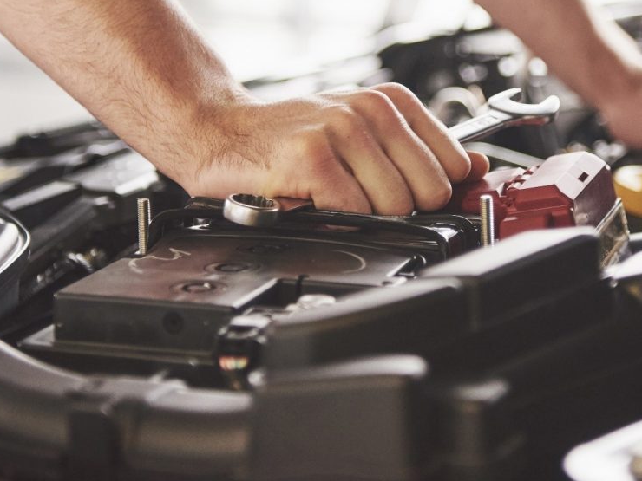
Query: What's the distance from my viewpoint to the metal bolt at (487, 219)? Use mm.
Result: The depth is 830 millimetres.
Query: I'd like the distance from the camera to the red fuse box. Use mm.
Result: Approximately 879 millimetres.
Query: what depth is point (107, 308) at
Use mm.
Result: Approximately 784 millimetres.
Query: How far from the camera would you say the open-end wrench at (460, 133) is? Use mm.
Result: The depth is 982 millimetres.
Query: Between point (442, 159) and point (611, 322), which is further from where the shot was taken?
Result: The farther one is point (442, 159).
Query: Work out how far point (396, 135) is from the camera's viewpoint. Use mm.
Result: The depth is 876 millimetres.
